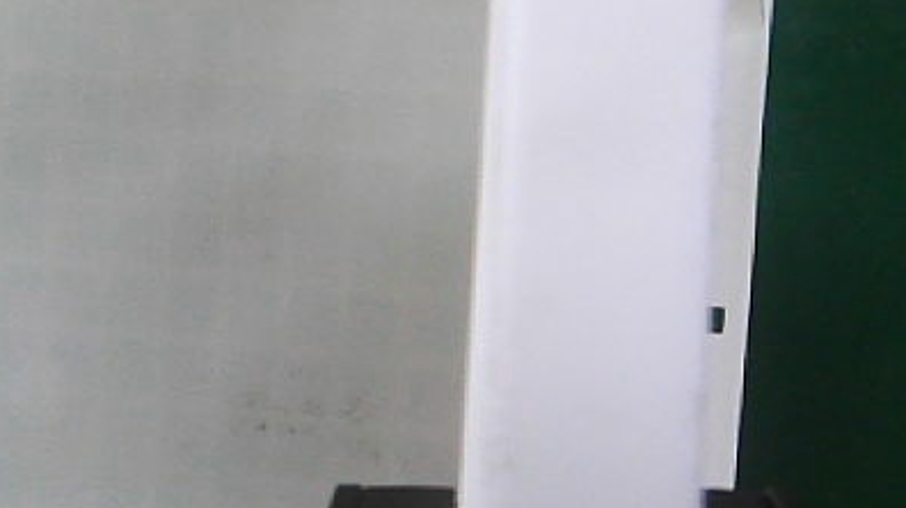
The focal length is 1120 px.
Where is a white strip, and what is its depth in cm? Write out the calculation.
Location: (586, 376)
Edge pixels: (473, 301), (704, 315)
Span in the image = sqrt((704 - 473)^2 + (315 - 301)^2) = 231 px
True span ≈ 1.8 cm
Depth = focal length * true span / span in the image = 1120 * 1.8 / 231 = 8.7 cm
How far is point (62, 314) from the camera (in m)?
0.334
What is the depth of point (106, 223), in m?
0.333
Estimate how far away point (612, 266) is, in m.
0.086
